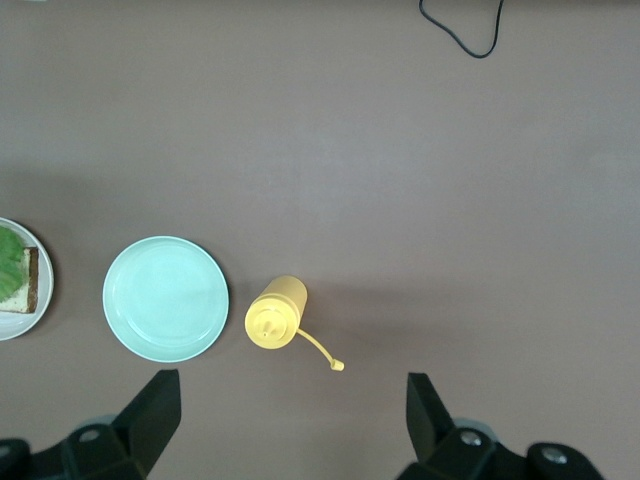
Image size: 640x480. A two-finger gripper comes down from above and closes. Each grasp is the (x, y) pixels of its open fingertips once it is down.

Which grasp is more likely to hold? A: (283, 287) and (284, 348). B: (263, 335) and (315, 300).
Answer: A

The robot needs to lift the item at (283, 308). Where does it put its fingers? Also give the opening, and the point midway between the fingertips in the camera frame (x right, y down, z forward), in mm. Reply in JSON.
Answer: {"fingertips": [[288, 286], [289, 348]], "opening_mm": 77, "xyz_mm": [-41, 92, 471]}

